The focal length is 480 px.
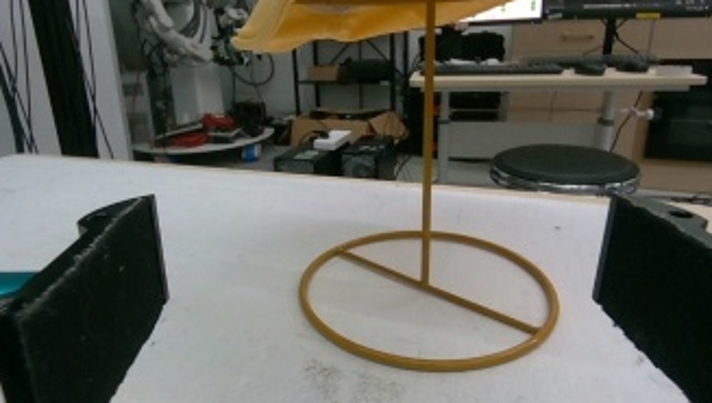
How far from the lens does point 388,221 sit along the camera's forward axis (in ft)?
1.360

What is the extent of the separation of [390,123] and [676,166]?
143.0 cm

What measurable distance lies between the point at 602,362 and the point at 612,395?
0.023m

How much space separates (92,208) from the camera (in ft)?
1.510

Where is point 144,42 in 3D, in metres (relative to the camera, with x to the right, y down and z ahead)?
(-1.344, -1.010, 2.896)

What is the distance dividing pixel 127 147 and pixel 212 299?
2307 mm

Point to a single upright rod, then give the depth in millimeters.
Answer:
(430, 125), 270 millimeters

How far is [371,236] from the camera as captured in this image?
37.0 centimetres

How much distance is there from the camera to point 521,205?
0.440 m

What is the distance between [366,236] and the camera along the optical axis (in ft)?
1.213

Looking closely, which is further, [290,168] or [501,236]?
[290,168]

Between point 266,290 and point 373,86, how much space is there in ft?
10.389

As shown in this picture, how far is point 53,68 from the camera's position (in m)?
1.309

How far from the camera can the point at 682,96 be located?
216.4 cm

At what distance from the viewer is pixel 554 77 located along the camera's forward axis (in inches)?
54.63

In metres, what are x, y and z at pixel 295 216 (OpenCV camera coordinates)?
(-0.056, 0.014, 0.429)

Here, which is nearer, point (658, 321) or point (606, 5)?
point (658, 321)

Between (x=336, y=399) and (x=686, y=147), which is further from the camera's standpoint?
(x=686, y=147)
